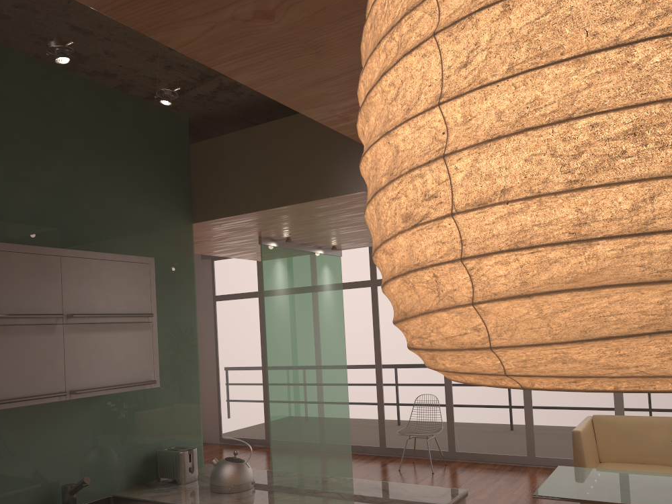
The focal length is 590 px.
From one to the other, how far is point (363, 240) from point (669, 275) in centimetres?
525

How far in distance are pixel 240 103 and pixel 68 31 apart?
127cm

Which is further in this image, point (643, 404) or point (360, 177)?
point (643, 404)

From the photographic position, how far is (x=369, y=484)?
334cm

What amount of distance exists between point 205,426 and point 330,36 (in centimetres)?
891

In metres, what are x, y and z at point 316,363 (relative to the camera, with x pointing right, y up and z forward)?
(-0.18, -1.04, 5.50)

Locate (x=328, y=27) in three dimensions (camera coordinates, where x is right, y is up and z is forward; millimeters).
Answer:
(-25, 731, 2020)

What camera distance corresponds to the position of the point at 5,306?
2649 millimetres

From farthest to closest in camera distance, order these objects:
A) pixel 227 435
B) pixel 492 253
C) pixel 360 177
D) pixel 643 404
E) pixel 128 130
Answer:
1. pixel 227 435
2. pixel 643 404
3. pixel 128 130
4. pixel 360 177
5. pixel 492 253

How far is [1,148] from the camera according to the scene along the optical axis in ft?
10.3

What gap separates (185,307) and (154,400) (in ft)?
2.23

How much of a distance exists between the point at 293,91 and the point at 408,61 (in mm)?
2227

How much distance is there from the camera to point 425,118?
35 centimetres

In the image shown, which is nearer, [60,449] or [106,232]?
[60,449]

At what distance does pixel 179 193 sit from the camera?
4.22 m

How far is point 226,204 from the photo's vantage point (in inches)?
163

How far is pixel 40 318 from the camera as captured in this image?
2785mm

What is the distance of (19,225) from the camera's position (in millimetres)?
3166

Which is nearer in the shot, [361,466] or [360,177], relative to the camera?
[360,177]

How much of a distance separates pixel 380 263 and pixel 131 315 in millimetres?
2982

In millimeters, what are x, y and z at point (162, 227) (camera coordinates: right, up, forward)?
(-1173, 163, 4033)

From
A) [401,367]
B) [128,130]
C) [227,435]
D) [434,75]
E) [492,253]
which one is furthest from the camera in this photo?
[227,435]

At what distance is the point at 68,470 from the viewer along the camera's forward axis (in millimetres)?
3193
